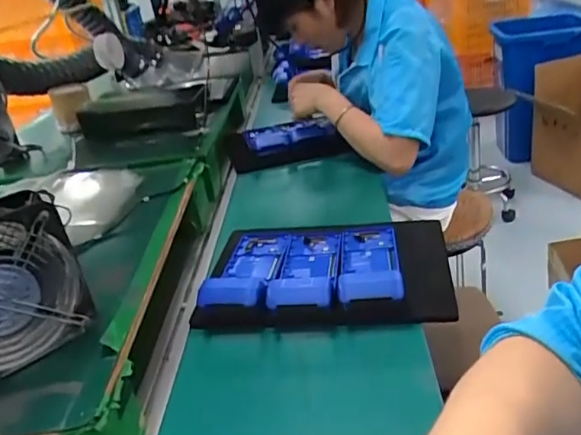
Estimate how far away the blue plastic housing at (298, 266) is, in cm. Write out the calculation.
Edge pixels: (304, 233), (304, 305)
True size ≈ 10.3 cm
Apparent size = 305 - 233 = 72 px
Focal length ≈ 540 px
Distance from the camera = focal length × true size / apparent size = 540 × 10.3 / 72 = 77.2 cm
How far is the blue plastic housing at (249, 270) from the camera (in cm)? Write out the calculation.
Edge pixels: (197, 305), (290, 236)
True size ≈ 16.7 cm
Apparent size = √((290 - 197)² + (305 - 236)²) = 116 px
Distance from the camera = focal length × true size / apparent size = 540 × 16.7 / 116 = 77.7 cm
